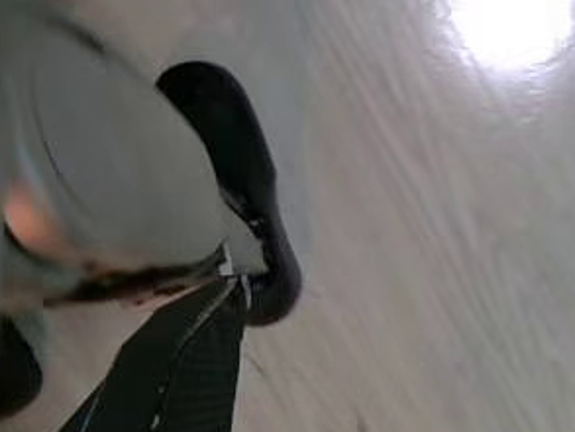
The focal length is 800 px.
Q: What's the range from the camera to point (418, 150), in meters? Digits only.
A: 0.570
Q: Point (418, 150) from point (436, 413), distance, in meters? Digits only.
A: 0.207
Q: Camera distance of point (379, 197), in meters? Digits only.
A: 0.580
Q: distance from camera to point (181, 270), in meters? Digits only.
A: 0.354
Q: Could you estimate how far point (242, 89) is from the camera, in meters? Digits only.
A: 0.567
